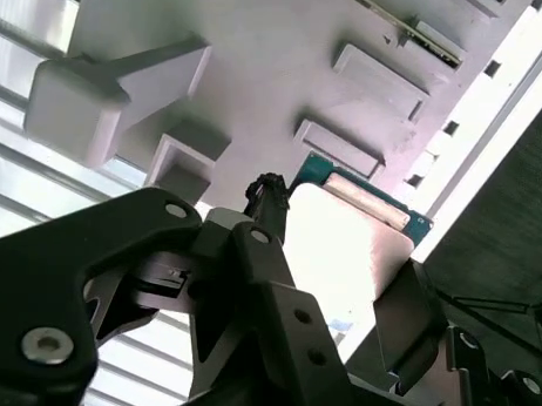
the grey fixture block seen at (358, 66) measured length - 5.5 centimetres.
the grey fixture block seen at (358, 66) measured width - 1.7 centimetres.
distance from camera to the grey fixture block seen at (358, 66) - 25.9 centimetres.
